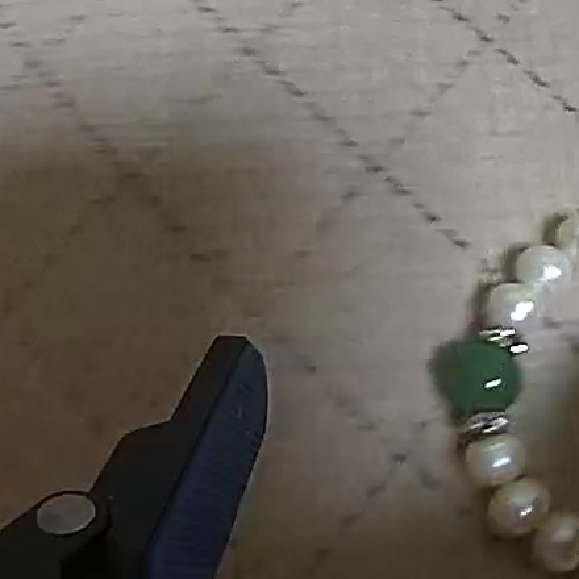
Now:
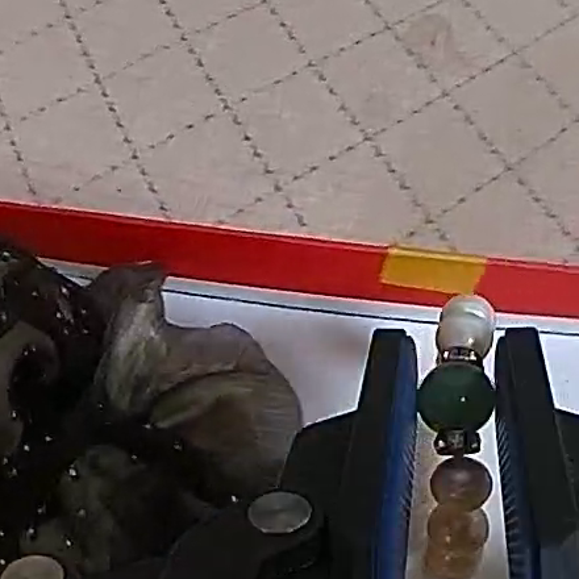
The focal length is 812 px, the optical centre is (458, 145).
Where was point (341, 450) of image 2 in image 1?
on the gripper
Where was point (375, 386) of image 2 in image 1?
on the gripper
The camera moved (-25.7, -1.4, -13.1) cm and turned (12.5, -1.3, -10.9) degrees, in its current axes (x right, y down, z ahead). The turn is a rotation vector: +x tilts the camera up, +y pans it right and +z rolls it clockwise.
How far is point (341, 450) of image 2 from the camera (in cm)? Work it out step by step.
Match in image 1: it moves with the camera, so can't triangulate
Depth by eye ≈ 9.3 cm
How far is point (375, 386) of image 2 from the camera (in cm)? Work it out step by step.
Match in image 1: it moves with the camera, so can't triangulate
Depth by eye ≈ 10.4 cm
